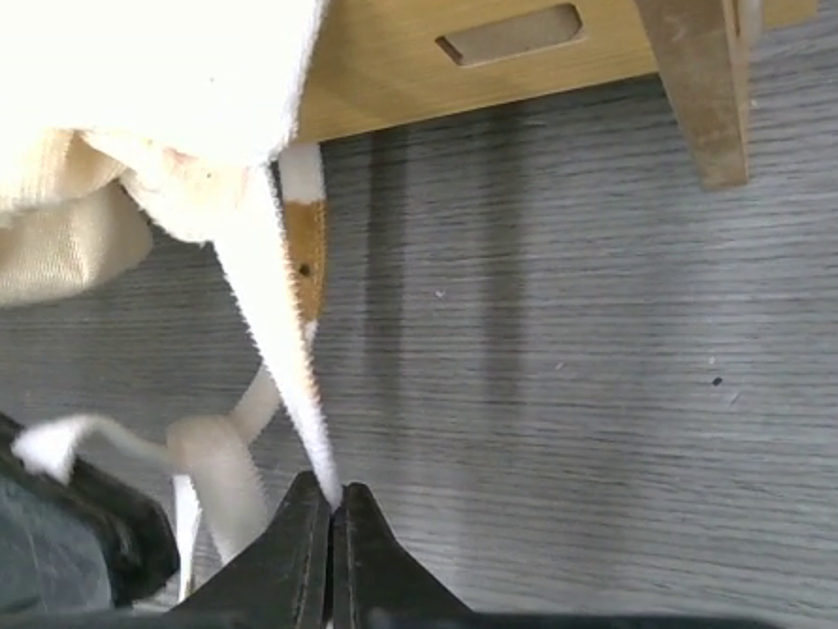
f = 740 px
### Looking at a transparency of this image from the side where it reads correctly, is the leg at (692, 70) to the right or left?
right

### Reading across the image the way English is read, which one comes earlier, the leg at (692, 70) or the wooden frame rail at (494, 42)?
the wooden frame rail

